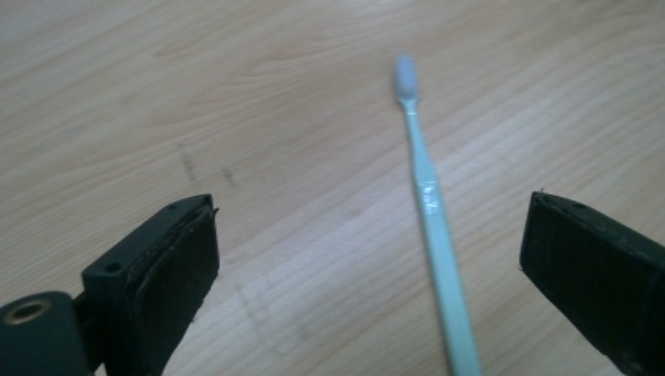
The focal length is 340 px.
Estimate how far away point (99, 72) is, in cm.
25.0
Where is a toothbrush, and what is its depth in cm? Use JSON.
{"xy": [432, 227], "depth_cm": 18.2}
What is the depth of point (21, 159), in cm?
23.0
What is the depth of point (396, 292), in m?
0.176
